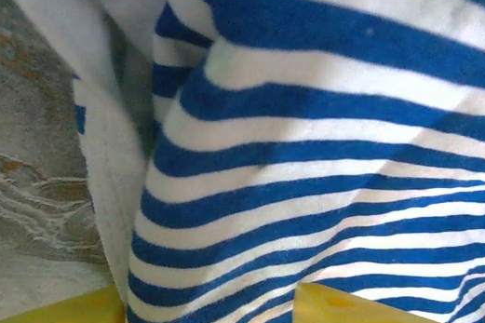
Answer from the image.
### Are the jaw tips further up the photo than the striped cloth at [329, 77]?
no

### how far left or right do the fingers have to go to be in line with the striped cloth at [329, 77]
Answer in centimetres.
right 1.9 cm

